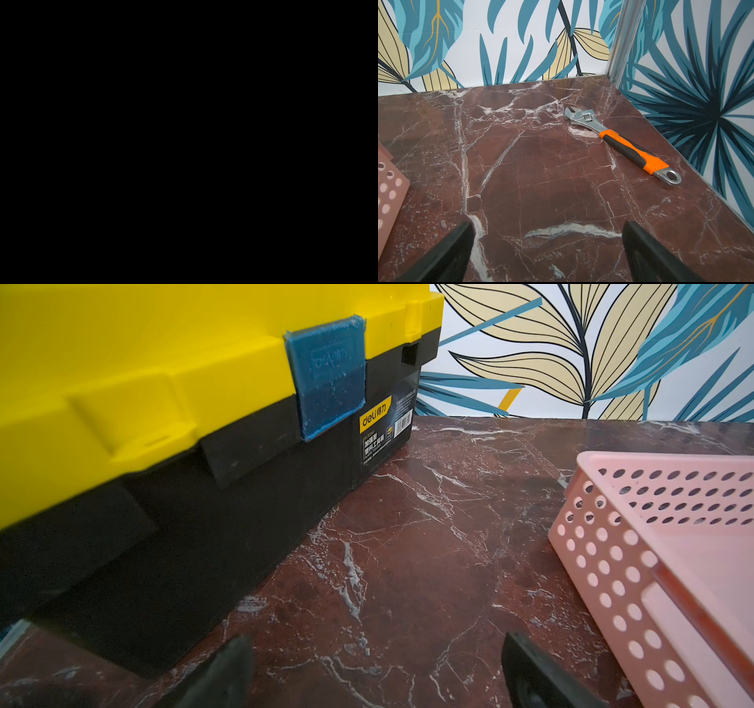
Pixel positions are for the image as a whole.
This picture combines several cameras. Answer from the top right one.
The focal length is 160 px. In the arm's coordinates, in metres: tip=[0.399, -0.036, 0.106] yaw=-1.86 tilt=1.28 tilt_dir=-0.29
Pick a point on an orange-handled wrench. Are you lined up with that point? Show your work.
Orange-handled wrench: pixel (619, 138)
Spot straight below the gripper: (547, 266)
Offset right in the image ≈ 0.114 m
Offset up in the image ≈ 0.154 m
Image right, in the arm's axes = (cos(yaw), sin(yaw)) = (cos(-1.86), sin(-1.86)) = (-0.285, -0.958)
Image up, in the arm's axes = (-sin(yaw), cos(yaw)) = (0.958, -0.285)
Move = offset right * image right + offset up * image up = 0.114 * (-0.285, -0.958) + 0.154 * (0.958, -0.285) = (0.115, -0.153) m
Target = tip + move = (0.399, -0.036) + (0.115, -0.153) = (0.514, -0.189) m
Distance to move = sqrt(0.115^2 + (-0.153)^2) = 0.191 m
Lined up (within 0.02 m)? 0.191 >= 0.02, so no
